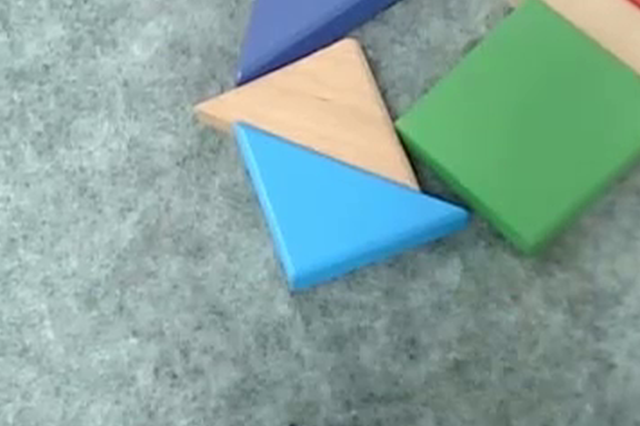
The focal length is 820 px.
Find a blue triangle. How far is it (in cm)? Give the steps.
Location: (342, 218)
Edge pixels: (308, 284), (354, 167)
Apparent size = sqrt((354 - 308)^2 + (284 - 167)^2) = 126 px
Actual size ≈ 2.3 cm
Depth = focal length * actual size / apparent size = 820 * 2.3 / 126 = 15.0 cm
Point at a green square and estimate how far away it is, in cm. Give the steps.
Location: (536, 119)
Edge pixels: (461, 194), (608, 52)
Apparent size = sqrt((608 - 461)^2 + (194 - 52)^2) = 204 px
Actual size ≈ 3.6 cm
Depth = focal length * actual size / apparent size = 820 * 3.6 / 204 = 14.5 cm
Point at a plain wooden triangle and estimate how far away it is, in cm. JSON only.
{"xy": [320, 101], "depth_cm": 15.5}
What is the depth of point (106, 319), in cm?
15.9
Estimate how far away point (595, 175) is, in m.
0.141
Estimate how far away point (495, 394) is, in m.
0.144
